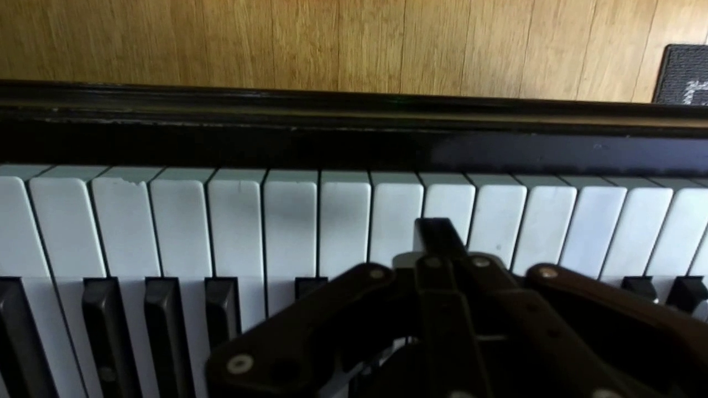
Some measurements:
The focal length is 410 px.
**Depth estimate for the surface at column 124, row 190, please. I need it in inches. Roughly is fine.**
7 in

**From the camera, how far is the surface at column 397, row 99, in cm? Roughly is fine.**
23 cm

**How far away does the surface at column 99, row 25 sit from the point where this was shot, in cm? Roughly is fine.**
81 cm

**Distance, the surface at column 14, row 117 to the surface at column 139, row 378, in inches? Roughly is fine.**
5 in

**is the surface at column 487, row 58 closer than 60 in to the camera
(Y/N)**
Y

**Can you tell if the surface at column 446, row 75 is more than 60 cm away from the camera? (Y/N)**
Y

